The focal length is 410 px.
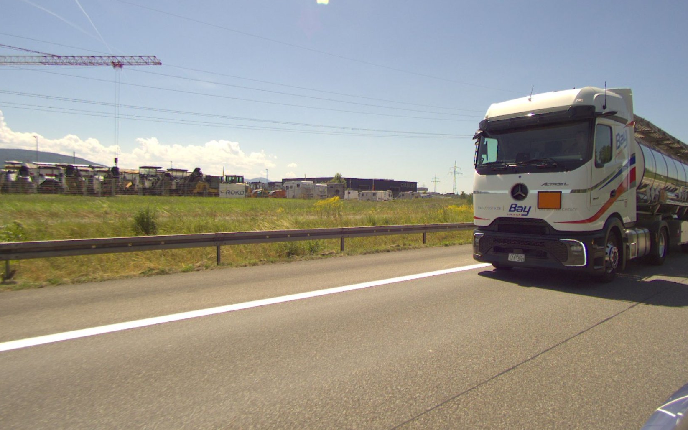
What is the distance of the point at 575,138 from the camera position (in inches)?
373

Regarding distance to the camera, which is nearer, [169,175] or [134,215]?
[134,215]

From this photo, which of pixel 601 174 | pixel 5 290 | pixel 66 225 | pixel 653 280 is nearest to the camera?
pixel 5 290

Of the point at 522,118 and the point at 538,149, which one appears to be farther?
the point at 538,149

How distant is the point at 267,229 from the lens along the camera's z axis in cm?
1324

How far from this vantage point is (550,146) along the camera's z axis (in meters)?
9.90

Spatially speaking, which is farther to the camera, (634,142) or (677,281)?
(634,142)

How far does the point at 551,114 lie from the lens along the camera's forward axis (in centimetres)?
816

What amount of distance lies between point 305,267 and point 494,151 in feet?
16.2

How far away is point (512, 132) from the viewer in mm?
9921

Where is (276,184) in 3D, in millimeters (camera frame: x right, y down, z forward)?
(-9015, -3930, 55283)

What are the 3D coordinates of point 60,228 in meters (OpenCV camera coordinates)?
(-7.70, 0.36, 11.17)

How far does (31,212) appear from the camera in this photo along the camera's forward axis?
13856 mm

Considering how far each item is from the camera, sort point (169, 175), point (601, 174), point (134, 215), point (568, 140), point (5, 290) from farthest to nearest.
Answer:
1. point (169, 175)
2. point (134, 215)
3. point (568, 140)
4. point (601, 174)
5. point (5, 290)

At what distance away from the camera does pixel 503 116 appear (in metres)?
8.93

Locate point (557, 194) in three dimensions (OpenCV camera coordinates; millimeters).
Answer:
(3983, -363, 7806)

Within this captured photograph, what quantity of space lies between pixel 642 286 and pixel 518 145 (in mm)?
4161

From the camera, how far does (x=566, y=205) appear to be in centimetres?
775

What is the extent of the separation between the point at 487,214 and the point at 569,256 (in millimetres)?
1854

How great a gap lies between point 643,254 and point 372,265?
21.1 ft

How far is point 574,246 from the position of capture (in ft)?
25.2

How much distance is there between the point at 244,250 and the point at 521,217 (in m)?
8.23

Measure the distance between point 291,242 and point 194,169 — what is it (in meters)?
41.3
